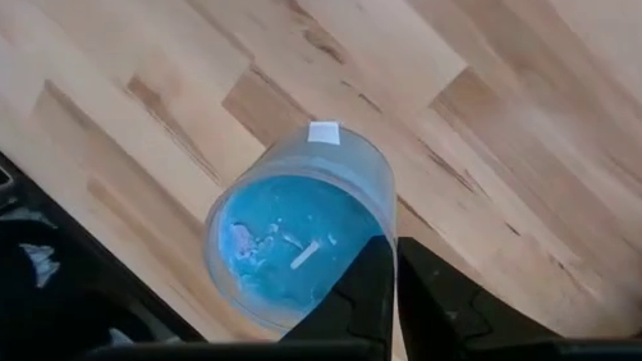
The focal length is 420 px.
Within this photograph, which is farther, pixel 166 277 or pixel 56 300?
pixel 56 300

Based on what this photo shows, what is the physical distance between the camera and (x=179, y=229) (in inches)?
13.73

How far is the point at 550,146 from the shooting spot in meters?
0.240

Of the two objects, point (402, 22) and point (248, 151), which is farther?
point (248, 151)

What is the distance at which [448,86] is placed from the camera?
0.811 feet

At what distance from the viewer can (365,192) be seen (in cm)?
10.5

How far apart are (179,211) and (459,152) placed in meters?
0.221

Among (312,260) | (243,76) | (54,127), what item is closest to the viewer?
(312,260)

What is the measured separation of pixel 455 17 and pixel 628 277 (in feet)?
0.654

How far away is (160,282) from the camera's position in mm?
376

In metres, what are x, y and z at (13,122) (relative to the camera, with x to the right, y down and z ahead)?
(-0.253, -0.048, 0.367)

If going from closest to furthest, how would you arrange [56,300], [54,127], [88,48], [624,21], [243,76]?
1. [624,21]
2. [243,76]
3. [88,48]
4. [54,127]
5. [56,300]

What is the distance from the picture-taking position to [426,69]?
0.248m

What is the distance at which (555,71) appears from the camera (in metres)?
0.226

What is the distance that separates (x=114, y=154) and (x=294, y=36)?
7.04 inches

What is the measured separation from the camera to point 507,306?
0.214 ft

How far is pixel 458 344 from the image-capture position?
5.7cm

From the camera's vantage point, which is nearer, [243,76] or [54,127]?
[243,76]

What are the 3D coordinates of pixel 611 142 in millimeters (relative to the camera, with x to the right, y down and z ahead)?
(171, -22, 229)

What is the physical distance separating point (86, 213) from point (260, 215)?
323mm

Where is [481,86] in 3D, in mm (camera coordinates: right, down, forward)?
(96, -56, 241)

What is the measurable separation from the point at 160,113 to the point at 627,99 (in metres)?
0.305
